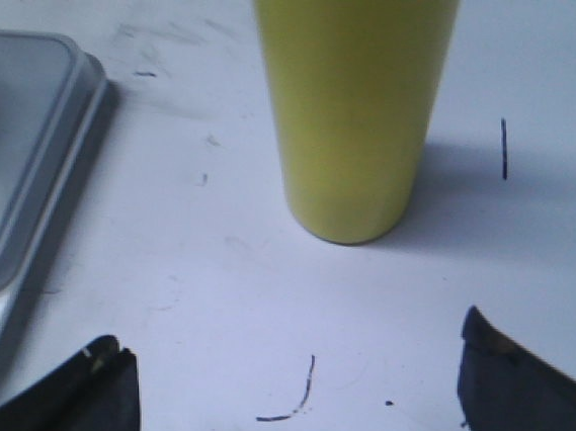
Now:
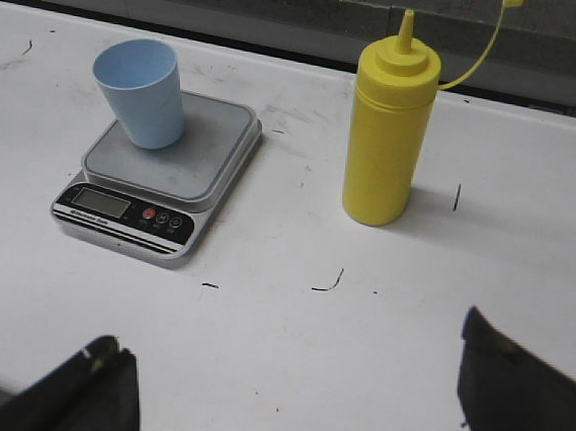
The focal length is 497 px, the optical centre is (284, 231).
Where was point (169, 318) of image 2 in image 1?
out of view
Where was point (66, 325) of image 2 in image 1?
out of view
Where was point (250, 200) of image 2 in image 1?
[107, 233]
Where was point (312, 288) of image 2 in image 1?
[257, 419]
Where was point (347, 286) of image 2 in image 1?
[330, 398]
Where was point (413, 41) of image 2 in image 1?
out of view
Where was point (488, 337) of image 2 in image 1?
on the gripper
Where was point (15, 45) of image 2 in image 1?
out of view
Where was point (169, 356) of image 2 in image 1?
out of view
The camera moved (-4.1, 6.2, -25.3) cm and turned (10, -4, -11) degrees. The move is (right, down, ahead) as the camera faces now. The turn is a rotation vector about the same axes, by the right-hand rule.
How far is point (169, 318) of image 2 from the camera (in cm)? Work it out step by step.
Match in image 1: out of view, so can't triangulate
Estimated depth ≈ 43.4 cm
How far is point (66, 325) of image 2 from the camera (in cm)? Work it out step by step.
Match in image 1: out of view, so can't triangulate
Estimated depth ≈ 43.1 cm
